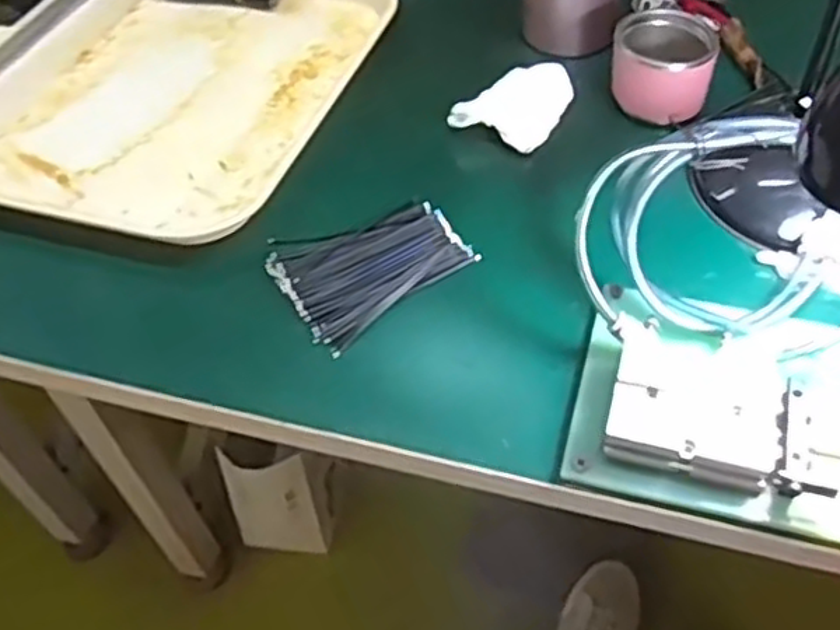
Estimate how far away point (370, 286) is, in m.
0.481
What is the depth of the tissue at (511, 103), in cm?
57.9
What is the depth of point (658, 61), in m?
0.553
